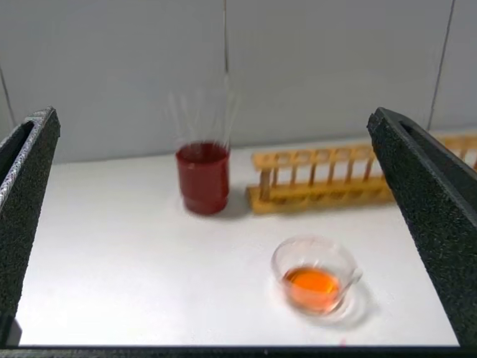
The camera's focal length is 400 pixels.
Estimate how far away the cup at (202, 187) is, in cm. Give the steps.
Actual size ~ 11.0 cm
Edge pixels: (202, 142), (202, 214)
Apparent size = 214 - 142 = 72 px
Depth = focal length * actual size / apparent size = 400 * 11.0 / 72 = 61.1 cm
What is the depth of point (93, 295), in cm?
47.6
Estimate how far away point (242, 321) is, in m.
0.426
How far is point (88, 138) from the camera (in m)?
0.787
